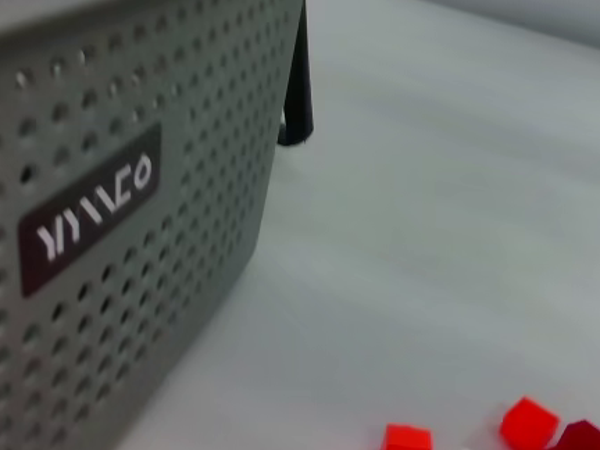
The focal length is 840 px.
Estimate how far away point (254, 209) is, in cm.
34.4
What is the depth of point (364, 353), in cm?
34.0
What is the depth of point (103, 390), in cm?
24.3
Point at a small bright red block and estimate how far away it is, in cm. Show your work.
Pixel: (528, 429)
Edge pixels: (513, 449), (541, 407)
Span in the image = sqrt((541 - 513)^2 + (449 - 407)^2) = 50 px
Physical span ≈ 1.9 cm
Distance = focal length * physical span / span in the image = 840 * 1.9 / 50 = 31.9 cm
